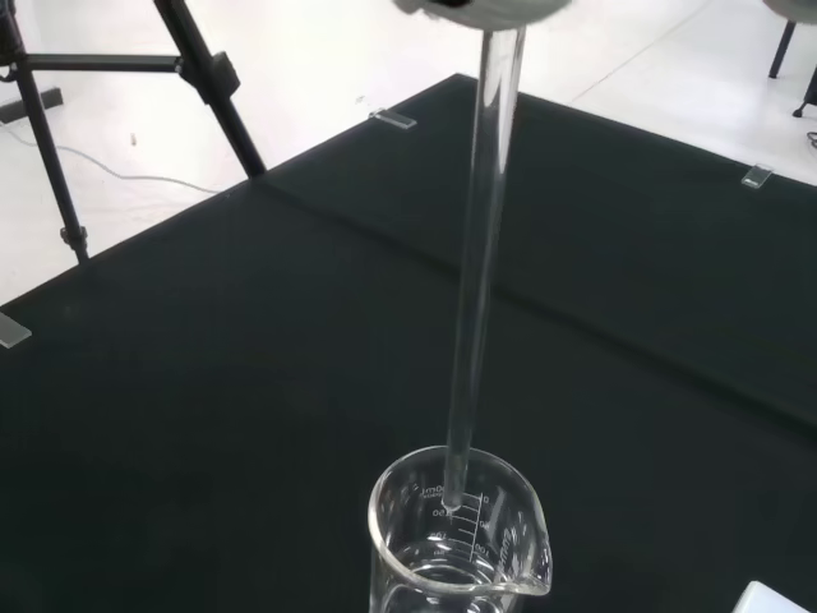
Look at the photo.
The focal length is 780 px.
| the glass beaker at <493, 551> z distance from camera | 13.5in |
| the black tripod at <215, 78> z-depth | 26.2in |
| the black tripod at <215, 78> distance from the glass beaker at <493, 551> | 19.1in |
